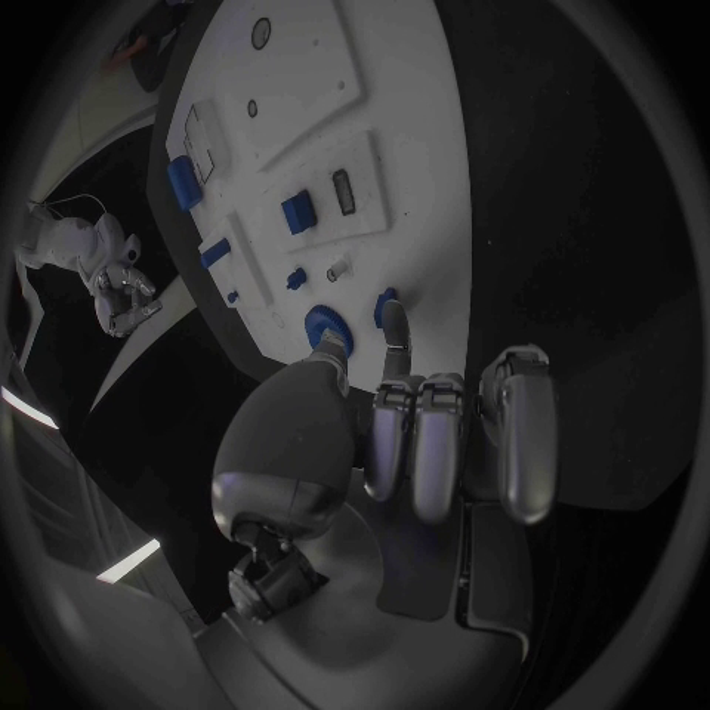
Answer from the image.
Operator: How far is the point at (508, 283) from me, looking through this camera?
a. 173 mm
b. 105 mm
c. 64 mm
Robot: b.
Operator: please estimate depth for the point at (422, 333)
a. 160 mm
b. 334 mm
Robot: a.
Operator: What is the depth value of the point at (533, 271)?
a. 61 mm
b. 136 mm
c. 203 mm
d. 91 mm
Robot: d.
Operator: I want to know how far the point at (422, 333) is from the point at (210, 160).
a. 496 mm
b. 241 mm
Robot: b.
